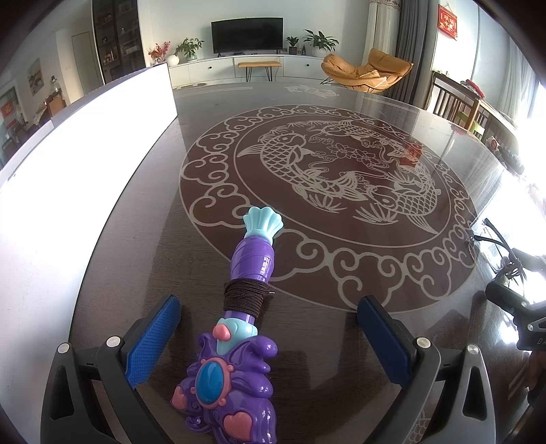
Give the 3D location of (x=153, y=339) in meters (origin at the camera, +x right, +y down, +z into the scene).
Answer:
(-0.051, 0.046, 0.076)

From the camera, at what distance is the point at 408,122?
0.32 meters

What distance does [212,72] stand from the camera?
200.8 cm

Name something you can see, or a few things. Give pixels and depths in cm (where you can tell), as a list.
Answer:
- dark cord (244, 297)
- bright white panel (68, 171)
- dark glass table (341, 342)
- fish medallion (341, 171): 19.4 cm
- purple toy wand (235, 345): 8.2 cm

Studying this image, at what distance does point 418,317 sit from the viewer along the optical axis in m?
0.11

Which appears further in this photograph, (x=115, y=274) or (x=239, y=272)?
(x=115, y=274)

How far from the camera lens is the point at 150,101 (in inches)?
7.93

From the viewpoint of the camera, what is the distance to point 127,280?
0.12 metres

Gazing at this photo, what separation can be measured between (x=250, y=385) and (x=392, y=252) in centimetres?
13.2

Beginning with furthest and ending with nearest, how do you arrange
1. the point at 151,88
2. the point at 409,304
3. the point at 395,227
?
the point at 151,88 → the point at 395,227 → the point at 409,304

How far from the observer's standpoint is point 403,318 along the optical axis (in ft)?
0.36

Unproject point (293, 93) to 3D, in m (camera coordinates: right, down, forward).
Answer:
(0.054, -0.290, 0.354)

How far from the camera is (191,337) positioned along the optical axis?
0.11 metres

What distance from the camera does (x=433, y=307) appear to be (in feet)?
0.36

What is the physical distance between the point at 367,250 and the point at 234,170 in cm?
13.7

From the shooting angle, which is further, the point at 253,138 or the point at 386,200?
the point at 253,138

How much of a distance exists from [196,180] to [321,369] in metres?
0.18

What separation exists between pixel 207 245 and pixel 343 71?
2.21m
